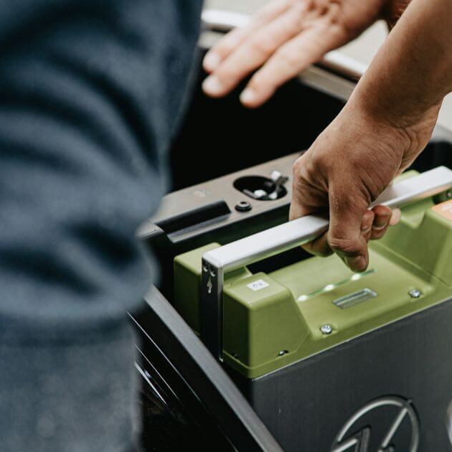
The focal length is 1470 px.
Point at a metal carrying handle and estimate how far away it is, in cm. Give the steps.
Position in the image: (295, 238)
Endpoints: (200, 298), (448, 168)
Size in the image = √((448 - 200)² + (298 - 168)²) = 280 px
True size ≈ 20.4 cm
Distance from the camera = focal length × true size / size in the image = 1470 × 20.4 / 280 = 107.1 cm
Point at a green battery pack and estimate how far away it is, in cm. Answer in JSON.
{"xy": [337, 291], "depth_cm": 111.7}
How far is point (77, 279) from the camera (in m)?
0.692
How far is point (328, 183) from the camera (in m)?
1.077
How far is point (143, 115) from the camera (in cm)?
70.3
